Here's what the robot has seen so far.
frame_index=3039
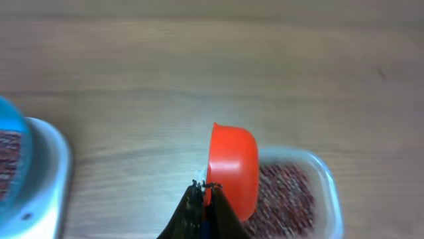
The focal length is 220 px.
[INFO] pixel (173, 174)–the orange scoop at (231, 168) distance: 22.1 cm
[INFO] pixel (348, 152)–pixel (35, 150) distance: 41.8 cm
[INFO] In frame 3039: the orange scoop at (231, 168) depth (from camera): 11.0 cm
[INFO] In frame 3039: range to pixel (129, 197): 30.1 cm
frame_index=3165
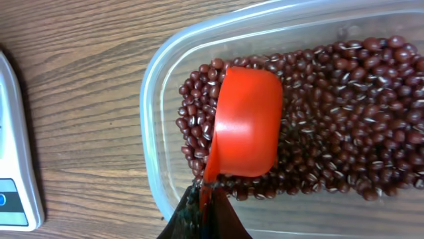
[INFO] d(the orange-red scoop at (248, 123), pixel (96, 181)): 18.4 cm
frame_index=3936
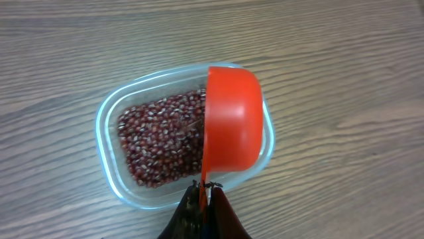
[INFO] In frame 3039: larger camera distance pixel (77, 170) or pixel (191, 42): Pixel (191, 42)
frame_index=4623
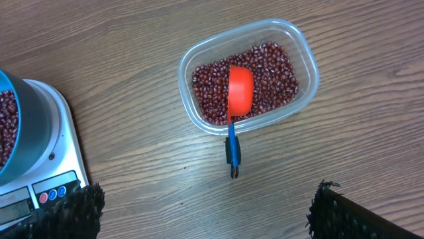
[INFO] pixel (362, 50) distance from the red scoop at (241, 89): 21.5 cm
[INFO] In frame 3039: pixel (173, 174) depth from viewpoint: 31.3 cm
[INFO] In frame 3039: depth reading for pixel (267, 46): 40.0 cm
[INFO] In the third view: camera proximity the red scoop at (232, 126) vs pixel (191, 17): The red scoop at (232, 126)
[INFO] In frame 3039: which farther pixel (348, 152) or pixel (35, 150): Pixel (348, 152)
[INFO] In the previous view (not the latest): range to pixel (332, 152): 30.7 cm
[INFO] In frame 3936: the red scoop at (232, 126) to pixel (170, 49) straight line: 20.8 cm
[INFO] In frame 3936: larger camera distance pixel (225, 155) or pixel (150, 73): Pixel (150, 73)
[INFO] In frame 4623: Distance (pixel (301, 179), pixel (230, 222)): 11.7 cm
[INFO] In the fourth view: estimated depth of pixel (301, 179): 30.3 cm
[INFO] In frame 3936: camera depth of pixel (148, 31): 27.4 cm
